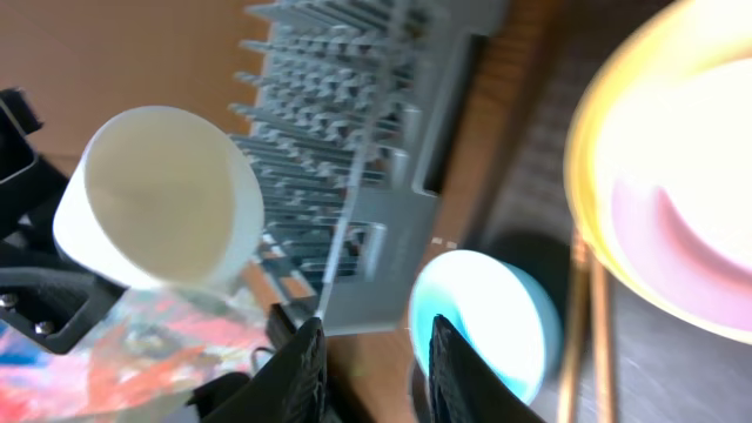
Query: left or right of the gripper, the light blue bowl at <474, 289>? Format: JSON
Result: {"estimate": "right"}
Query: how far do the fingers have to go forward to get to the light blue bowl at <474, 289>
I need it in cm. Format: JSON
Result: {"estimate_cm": 19.3}
